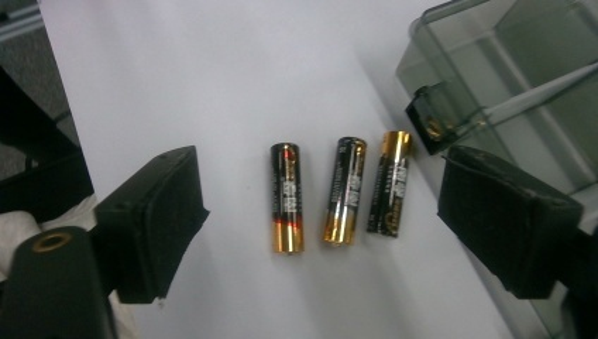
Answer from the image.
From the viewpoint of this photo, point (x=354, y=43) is 169 mm away.
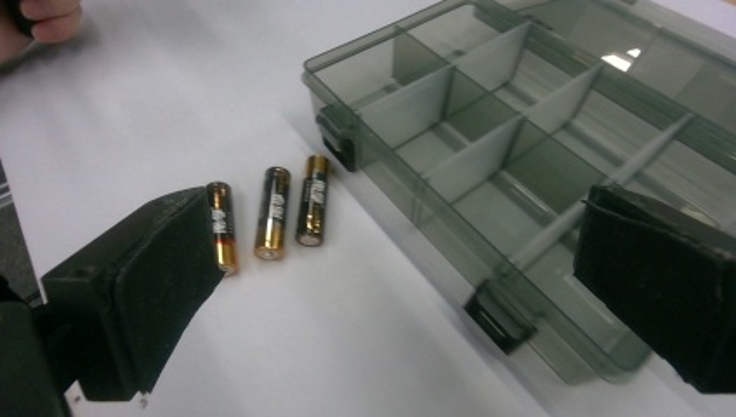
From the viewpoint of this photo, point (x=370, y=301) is 172 mm away.
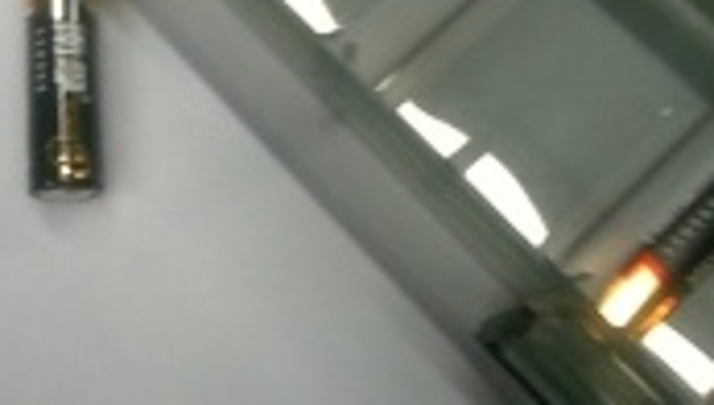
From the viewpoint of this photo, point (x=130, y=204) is 168 mm away.
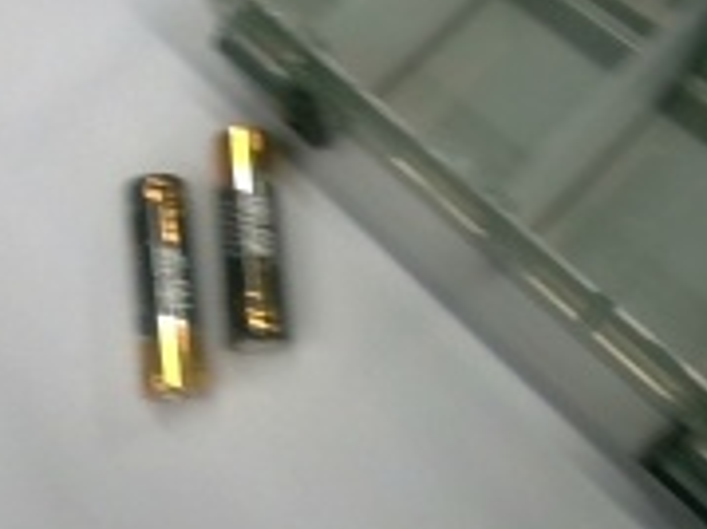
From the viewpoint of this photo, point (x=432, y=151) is 154 mm away.
